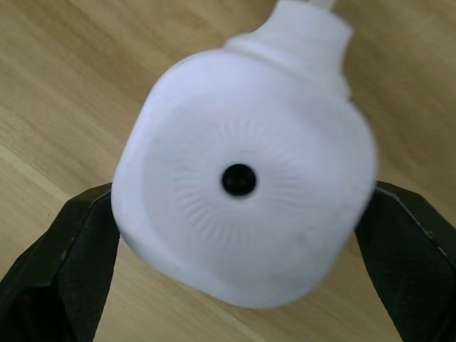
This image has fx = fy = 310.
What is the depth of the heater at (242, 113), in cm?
7.5
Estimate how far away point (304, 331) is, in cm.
13.0
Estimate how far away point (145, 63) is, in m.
0.11
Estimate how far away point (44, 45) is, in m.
0.11
